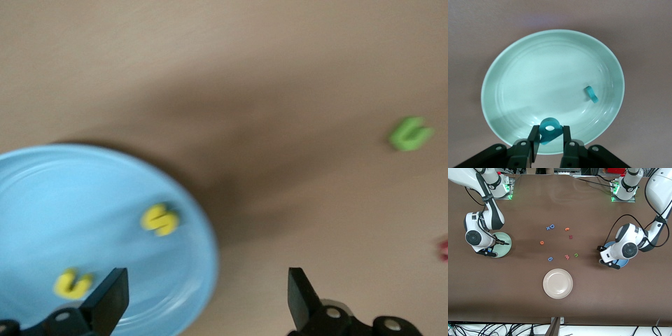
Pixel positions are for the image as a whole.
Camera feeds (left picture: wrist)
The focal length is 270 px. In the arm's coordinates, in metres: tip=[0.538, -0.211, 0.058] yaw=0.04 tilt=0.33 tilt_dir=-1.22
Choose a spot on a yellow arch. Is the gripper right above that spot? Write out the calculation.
Yellow arch: pixel (72, 282)
Going straight down, the gripper lands at: (205, 233)
Gap right in the picture ≈ -0.112 m
Gap up in the picture ≈ -0.049 m
Picture right, in the arm's axes = (cos(yaw), sin(yaw)) = (cos(0.04), sin(0.04)) = (0.999, 0.040)
Picture up, in the arm's axes = (-sin(yaw), cos(yaw)) = (-0.040, 0.999)
Move = gap right × picture right + gap up × picture up = -0.112 × (0.999, 0.040) + (-0.049) × (-0.040, 0.999) = (-0.110, -0.053) m
New position = tip + move = (0.538, -0.211) + (-0.110, -0.053) = (0.428, -0.264) m
Distance to move = √((-0.110)² + (-0.053)²) = 0.122 m
Lined up (within 0.02 m)? 0.122 ≥ 0.02, so no
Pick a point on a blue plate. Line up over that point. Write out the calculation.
Blue plate: pixel (41, 203)
Going straight down, the gripper lands at: (205, 233)
Gap right in the picture ≈ -0.119 m
Gap up in the picture ≈ 0.025 m
Picture right, in the arm's axes = (cos(yaw), sin(yaw)) = (cos(0.04), sin(0.04)) = (0.999, 0.040)
Picture up, in the arm's axes = (-sin(yaw), cos(yaw)) = (-0.040, 0.999)
Move = gap right × picture right + gap up × picture up = -0.119 × (0.999, 0.040) + 0.025 × (-0.040, 0.999) = (-0.120, 0.020) m
New position = tip + move = (0.538, -0.211) + (-0.120, 0.020) = (0.418, -0.191) m
Distance to move = √((-0.120)² + 0.020²) = 0.122 m
Lined up before the move (within 0.02 m)? 0.122 ≥ 0.02, so no
